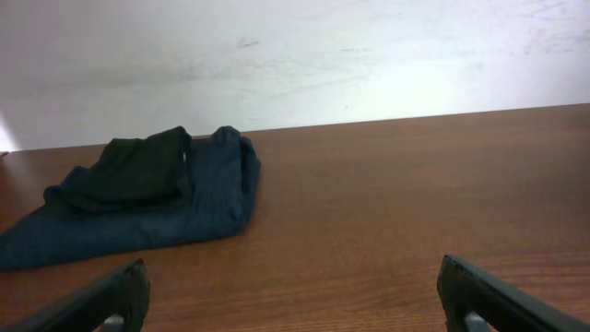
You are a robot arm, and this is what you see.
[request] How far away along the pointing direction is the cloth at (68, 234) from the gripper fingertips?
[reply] roughly 7.3 inches
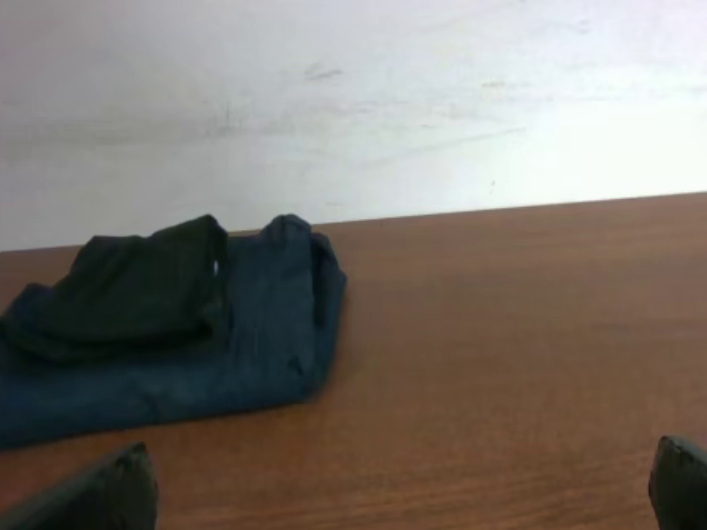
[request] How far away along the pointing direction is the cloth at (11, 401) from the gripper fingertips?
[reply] roughly 7.3 inches
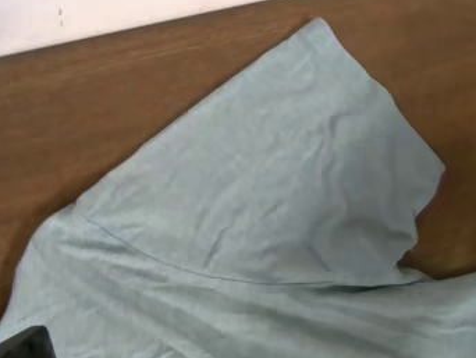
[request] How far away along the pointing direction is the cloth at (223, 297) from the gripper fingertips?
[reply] roughly 6.8 inches
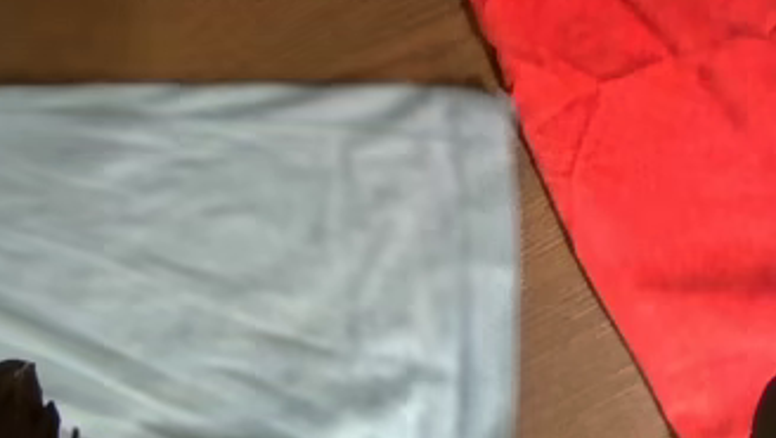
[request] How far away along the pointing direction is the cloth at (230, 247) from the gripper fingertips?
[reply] roughly 7.6 inches
